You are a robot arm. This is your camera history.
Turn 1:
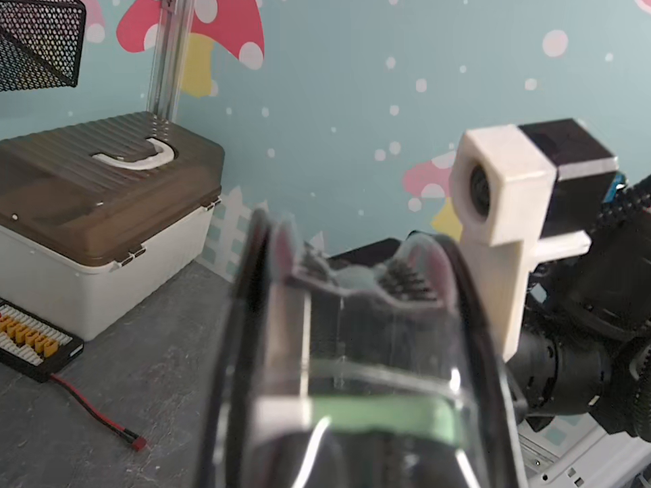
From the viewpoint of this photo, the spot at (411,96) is 68.2 cm away.
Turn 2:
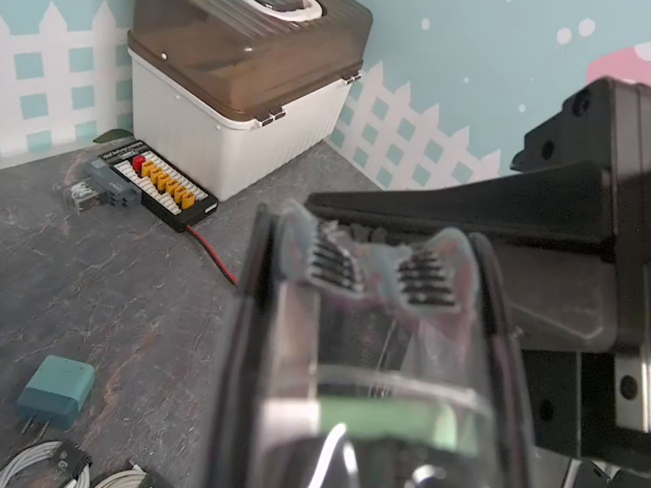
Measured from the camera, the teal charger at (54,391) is 38.9 cm away.
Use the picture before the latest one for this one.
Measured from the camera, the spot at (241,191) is 86.5 cm away.
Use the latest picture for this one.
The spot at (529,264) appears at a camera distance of 10.9 cm.
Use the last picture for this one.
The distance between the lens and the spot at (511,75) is 63.3 cm.
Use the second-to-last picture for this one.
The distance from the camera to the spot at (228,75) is 80.5 cm.
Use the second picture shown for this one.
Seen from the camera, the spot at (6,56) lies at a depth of 53.5 cm.
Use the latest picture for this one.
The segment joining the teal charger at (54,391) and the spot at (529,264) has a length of 40.5 cm.
